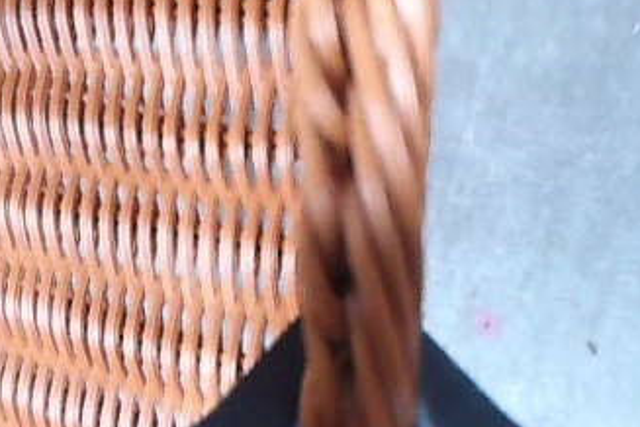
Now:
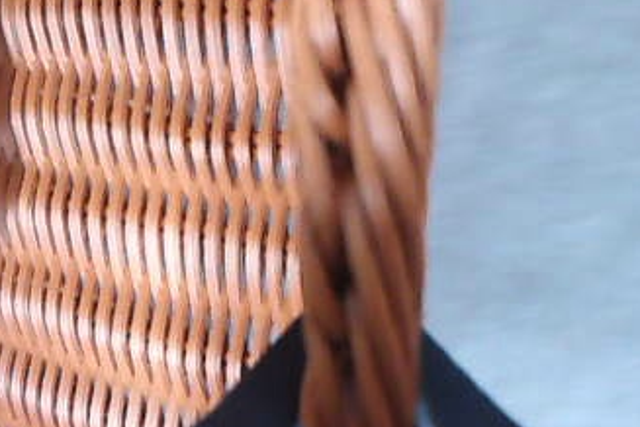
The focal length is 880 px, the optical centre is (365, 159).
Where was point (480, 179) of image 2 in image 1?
hidden
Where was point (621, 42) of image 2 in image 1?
hidden
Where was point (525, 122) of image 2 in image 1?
hidden
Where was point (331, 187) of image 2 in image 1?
moved
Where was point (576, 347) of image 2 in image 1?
out of view
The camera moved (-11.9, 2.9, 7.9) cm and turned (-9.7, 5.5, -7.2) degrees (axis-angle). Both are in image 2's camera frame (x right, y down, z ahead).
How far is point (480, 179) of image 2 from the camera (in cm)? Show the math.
In image 1: hidden, so can't triangulate
Estimated depth ≈ 27.1 cm
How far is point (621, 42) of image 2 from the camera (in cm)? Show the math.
In image 1: hidden, so can't triangulate
Estimated depth ≈ 25.7 cm
